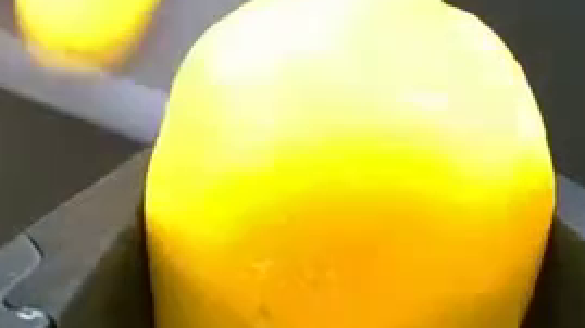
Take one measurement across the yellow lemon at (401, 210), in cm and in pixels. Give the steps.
Real span: about 4.6 cm
Endpoints: (159, 135), (541, 254)
Span in pixels = sqrt((541 - 159)^2 + (254 - 135)^2) = 400 px
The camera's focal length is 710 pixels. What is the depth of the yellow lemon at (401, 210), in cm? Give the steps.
Distance from the camera = focal length * real span / span in pixels = 710 * 4.6 / 400 = 8.2 cm
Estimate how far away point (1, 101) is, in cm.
24.0
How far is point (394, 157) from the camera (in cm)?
7.5
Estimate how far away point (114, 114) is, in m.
0.25
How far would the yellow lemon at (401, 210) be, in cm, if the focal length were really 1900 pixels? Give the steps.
Distance from the camera = focal length * real span / span in pixels = 1900 * 4.6 / 400 = 21.9 cm
